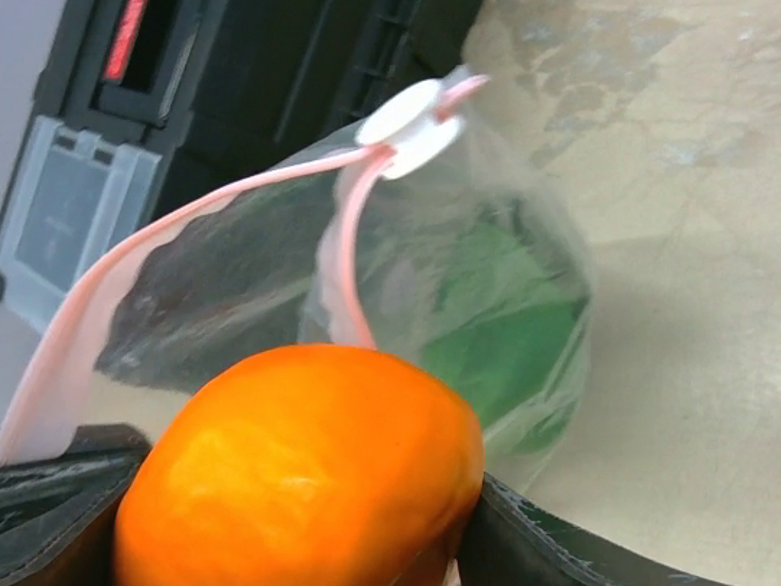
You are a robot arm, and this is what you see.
**Hey, is the orange fruit within 10 cm of your fingertips right now? Yes or no?**
Yes

